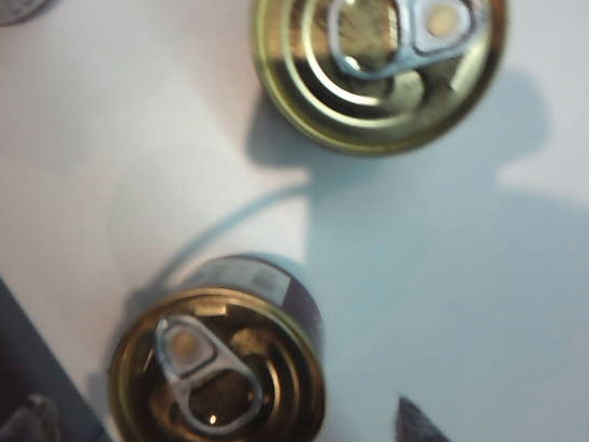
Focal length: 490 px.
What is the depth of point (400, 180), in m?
0.144
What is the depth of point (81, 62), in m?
0.150
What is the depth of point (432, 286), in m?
0.147
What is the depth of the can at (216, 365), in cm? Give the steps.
True size ≈ 5.0 cm
Edge pixels: (111, 365), (319, 365)
Size in the image = 319 − 111 = 208 px
Distance = focal length × true size / size in the image = 490 × 5.0 / 208 = 11.8 cm
